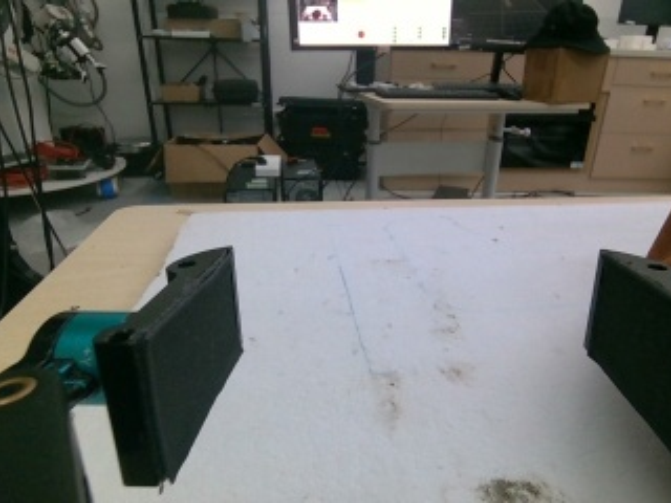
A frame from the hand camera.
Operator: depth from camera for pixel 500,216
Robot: The camera is 45.6 centimetres from pixel 500,216.
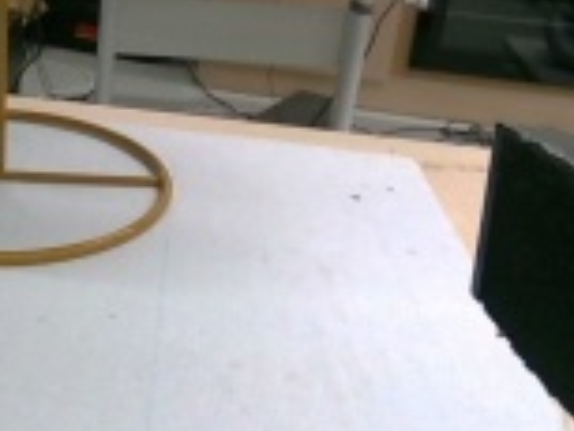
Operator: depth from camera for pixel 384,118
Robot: The camera is 267.0 centimetres from pixel 384,118.
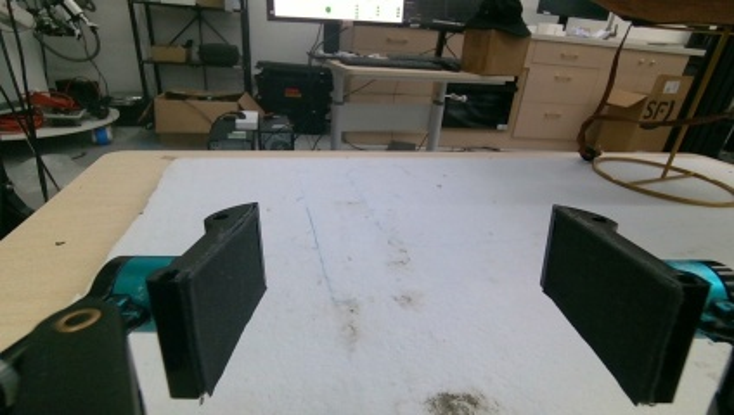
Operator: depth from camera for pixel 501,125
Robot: The camera is 290.1 centimetres from pixel 501,125.
